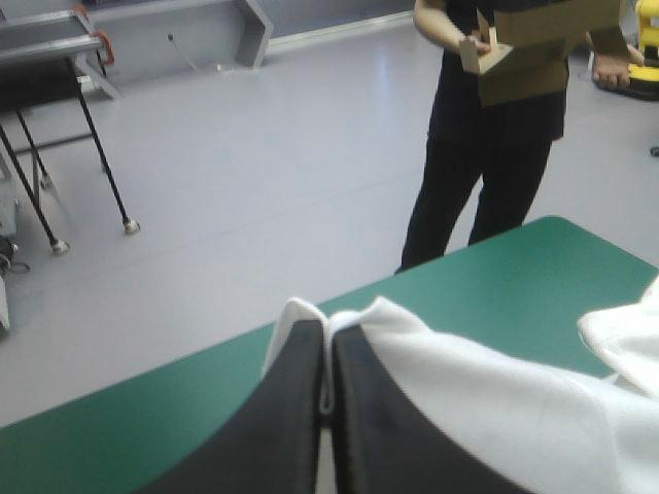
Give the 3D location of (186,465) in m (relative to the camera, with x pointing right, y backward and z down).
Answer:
(-0.017, -0.064, 0.031)

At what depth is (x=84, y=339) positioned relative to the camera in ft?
6.502

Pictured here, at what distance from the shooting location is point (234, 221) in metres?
2.610

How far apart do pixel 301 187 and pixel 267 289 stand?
878 millimetres

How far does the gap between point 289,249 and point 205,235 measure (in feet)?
1.536

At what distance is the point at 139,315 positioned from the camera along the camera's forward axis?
206.8cm

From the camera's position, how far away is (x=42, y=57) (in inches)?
94.38

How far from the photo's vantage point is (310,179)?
2928mm

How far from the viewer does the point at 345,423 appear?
0.079m

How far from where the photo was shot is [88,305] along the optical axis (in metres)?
2.159

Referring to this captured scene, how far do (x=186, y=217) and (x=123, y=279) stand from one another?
0.524 m

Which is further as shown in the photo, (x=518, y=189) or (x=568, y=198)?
(x=568, y=198)

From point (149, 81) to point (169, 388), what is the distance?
4.684m

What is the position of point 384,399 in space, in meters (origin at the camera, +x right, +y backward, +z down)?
(0.010, -0.082, 0.029)

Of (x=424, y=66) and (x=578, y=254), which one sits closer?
(x=578, y=254)

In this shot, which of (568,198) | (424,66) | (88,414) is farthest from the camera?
(424,66)

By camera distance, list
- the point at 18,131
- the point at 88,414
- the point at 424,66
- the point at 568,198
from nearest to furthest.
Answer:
the point at 88,414
the point at 568,198
the point at 18,131
the point at 424,66

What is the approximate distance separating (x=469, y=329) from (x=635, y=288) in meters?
0.295

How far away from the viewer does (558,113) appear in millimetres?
1279

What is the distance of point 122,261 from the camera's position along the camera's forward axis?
2.404 m

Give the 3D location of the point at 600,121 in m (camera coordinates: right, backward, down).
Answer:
(1.772, -3.310, -0.643)

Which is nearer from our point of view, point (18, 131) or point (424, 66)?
point (18, 131)

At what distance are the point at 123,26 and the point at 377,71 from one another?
2289 mm
